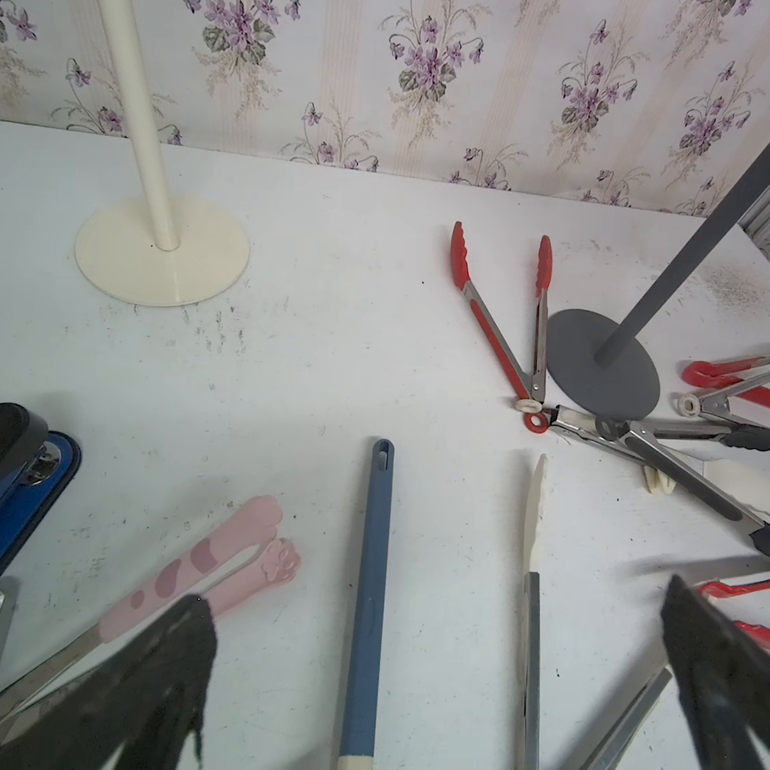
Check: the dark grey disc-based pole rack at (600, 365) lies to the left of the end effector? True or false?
False
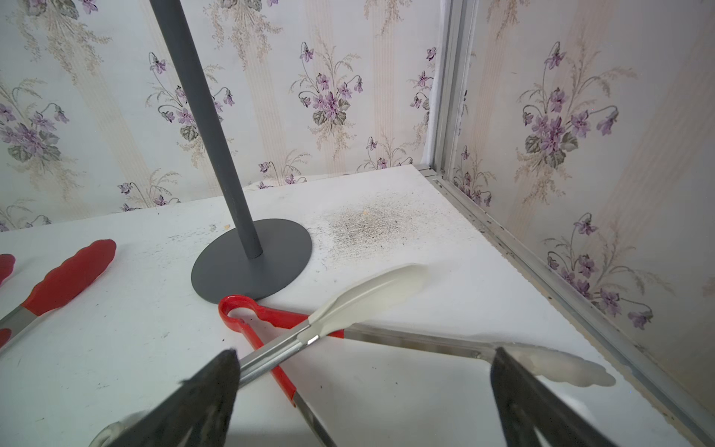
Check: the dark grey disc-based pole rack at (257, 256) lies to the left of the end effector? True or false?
True
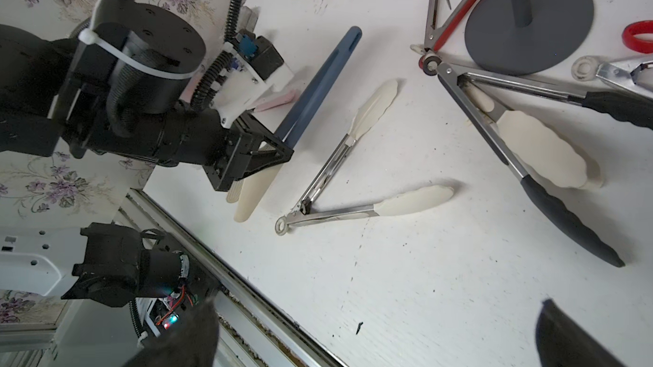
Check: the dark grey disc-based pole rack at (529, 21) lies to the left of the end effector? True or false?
False
